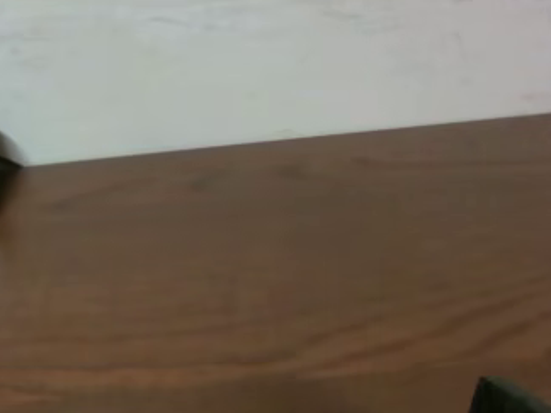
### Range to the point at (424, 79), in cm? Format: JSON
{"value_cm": 60.3}

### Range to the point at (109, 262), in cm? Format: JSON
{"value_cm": 42.3}

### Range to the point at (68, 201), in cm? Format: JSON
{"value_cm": 51.5}

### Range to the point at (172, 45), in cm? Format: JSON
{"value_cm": 54.3}

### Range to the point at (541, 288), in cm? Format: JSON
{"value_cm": 39.2}

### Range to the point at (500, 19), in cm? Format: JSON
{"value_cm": 58.5}

